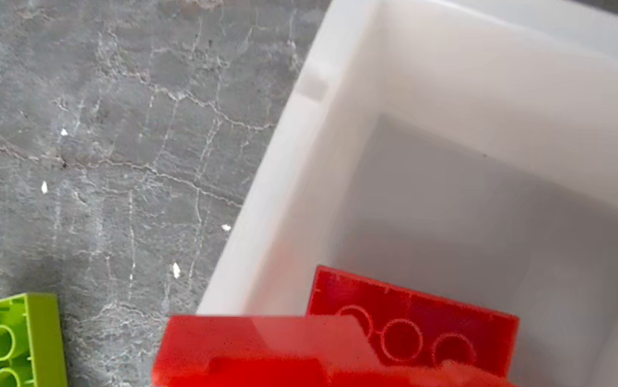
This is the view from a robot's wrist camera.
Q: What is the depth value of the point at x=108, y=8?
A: roughly 22.6 centimeters
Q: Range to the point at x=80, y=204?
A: roughly 21.1 centimeters
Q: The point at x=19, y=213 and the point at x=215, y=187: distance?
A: roughly 9.2 centimeters
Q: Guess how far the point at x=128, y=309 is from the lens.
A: roughly 19.9 centimeters
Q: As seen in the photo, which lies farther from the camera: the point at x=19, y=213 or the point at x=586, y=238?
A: the point at x=19, y=213
